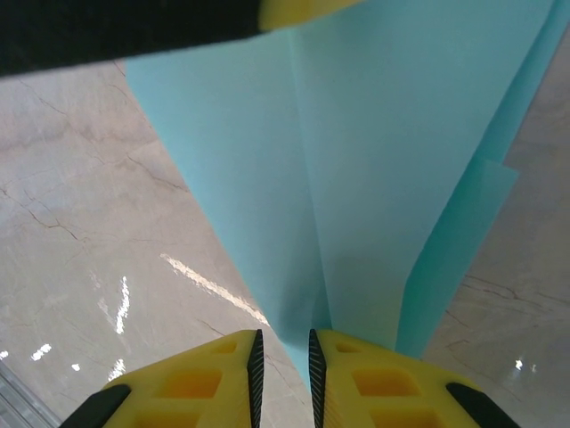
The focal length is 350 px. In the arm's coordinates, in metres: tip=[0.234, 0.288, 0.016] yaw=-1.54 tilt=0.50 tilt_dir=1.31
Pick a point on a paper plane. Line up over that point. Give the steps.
Paper plane: at (382, 160)
Where the gripper would land: (299, 330)
Gap right in the picture ≈ 0.020 m
Gap up in the picture ≈ 0.049 m
Picture right, in the arm's axes = (cos(yaw), sin(yaw)) = (cos(-1.54), sin(-1.54)) = (0.031, -1.000)
Picture up, in the arm's axes = (-sin(yaw), cos(yaw)) = (1.000, 0.031)
Move = gap right × picture right + gap up × picture up = 0.020 × (0.031, -1.000) + 0.049 × (1.000, 0.031) = (0.050, -0.018) m
Goal = tip + move = (0.234, 0.288) + (0.050, -0.018) = (0.284, 0.270) m
Length of the move = √(0.050² + (-0.018)²) = 0.053 m
Lined up to begin with (within 0.02 m)? 0.053 ≥ 0.02, so no
